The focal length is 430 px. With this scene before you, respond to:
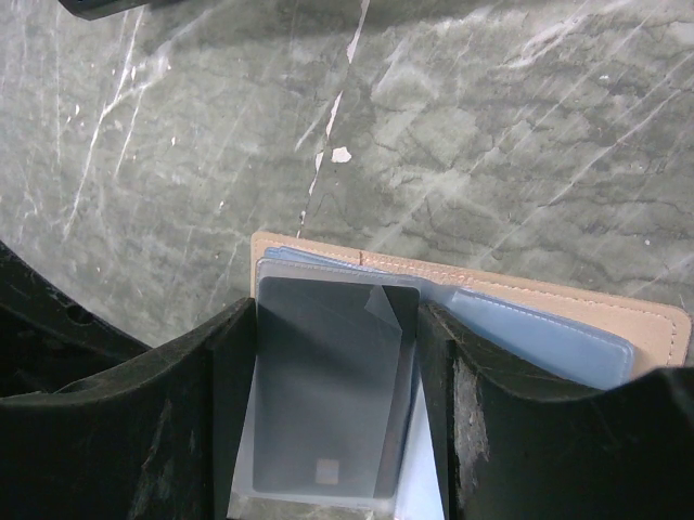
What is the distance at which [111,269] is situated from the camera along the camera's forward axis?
273 mm

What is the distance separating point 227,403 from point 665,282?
12.0 centimetres

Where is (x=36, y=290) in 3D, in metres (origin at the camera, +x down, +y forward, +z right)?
(0.012, 0.145, -0.110)

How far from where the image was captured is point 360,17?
0.151 metres

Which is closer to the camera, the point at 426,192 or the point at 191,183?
the point at 426,192

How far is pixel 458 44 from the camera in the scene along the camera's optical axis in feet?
0.440

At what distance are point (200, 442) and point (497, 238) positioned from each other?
0.334ft

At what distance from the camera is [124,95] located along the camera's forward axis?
0.778 feet

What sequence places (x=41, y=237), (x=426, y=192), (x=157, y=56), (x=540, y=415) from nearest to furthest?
(x=540, y=415), (x=426, y=192), (x=157, y=56), (x=41, y=237)

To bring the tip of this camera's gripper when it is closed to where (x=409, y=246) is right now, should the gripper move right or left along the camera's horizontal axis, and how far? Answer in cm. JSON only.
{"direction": "right", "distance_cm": 2.3}

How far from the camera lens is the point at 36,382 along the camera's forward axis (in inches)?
5.98

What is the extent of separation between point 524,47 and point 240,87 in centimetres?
12.0

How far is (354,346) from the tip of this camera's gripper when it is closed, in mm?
15

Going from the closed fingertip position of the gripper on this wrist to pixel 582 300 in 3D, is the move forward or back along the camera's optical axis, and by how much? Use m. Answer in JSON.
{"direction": "back", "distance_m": 0.024}

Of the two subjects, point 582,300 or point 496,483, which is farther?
point 582,300

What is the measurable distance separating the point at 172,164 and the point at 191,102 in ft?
0.113

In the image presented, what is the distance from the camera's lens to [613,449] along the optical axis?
0.043 m

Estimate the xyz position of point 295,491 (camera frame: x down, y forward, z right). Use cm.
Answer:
(8.8, 15.9, -2.2)

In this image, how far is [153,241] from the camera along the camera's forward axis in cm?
24.2

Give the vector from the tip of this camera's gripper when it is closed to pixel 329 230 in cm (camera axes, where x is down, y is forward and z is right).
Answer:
(-2.8, 2.3, -0.7)

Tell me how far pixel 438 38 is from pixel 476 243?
2.66 inches

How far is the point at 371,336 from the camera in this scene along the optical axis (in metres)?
0.144

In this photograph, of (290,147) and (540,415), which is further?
(290,147)

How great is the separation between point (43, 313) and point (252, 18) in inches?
5.49

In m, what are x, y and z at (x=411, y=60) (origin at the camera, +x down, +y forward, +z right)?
(-0.066, 0.143, 0.019)

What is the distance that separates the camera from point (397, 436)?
0.503 ft

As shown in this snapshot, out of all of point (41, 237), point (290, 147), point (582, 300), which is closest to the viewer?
point (582, 300)
